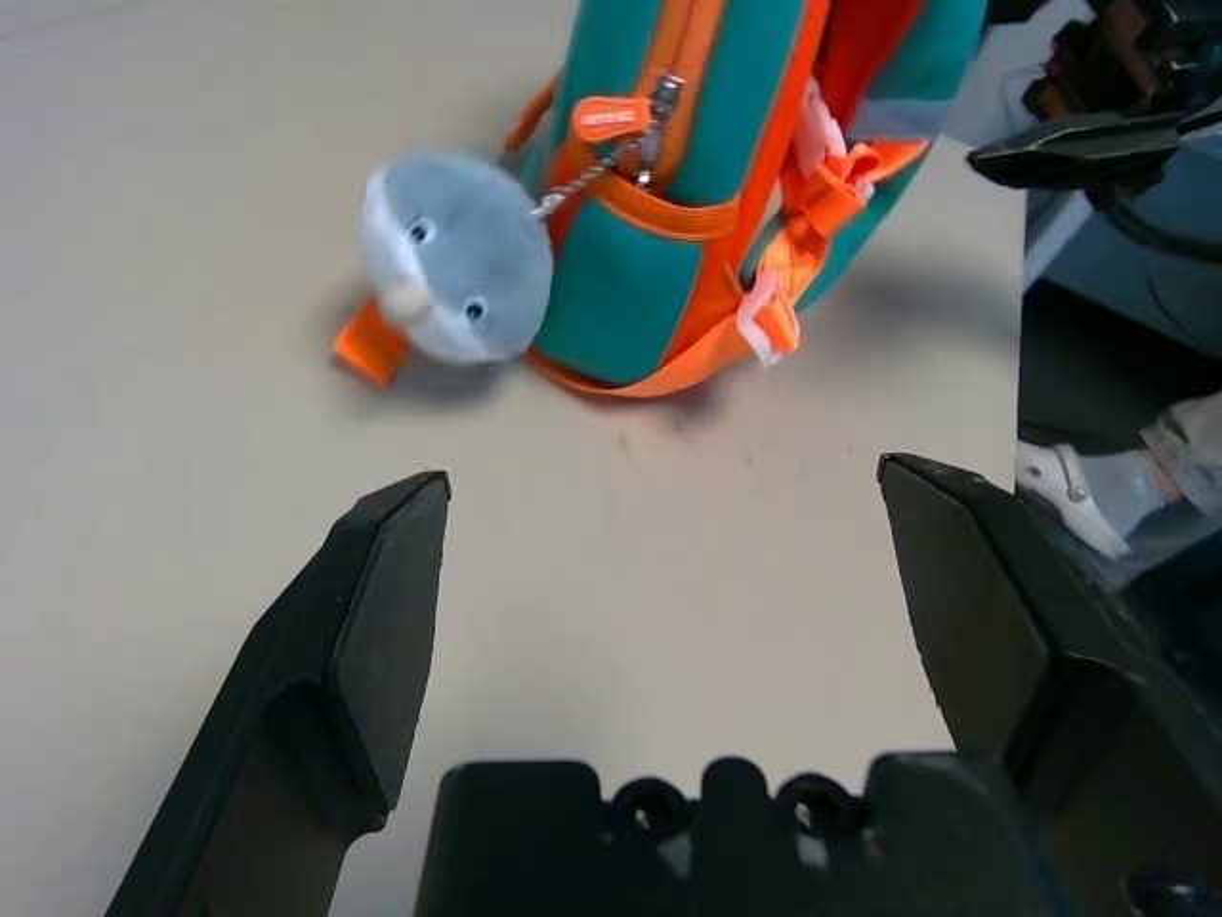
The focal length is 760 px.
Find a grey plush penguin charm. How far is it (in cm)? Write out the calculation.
Location: (449, 256)
Opposite edges: (456, 153), (456, 363)
Apparent size = 363 - 153 = 210 px
Real size ≈ 7.6 cm
Distance = focal length · real size / apparent size = 760 · 7.6 / 210 = 27.5 cm
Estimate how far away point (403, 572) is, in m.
0.102
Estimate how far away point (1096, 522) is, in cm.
121.1
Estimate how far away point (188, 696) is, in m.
0.218
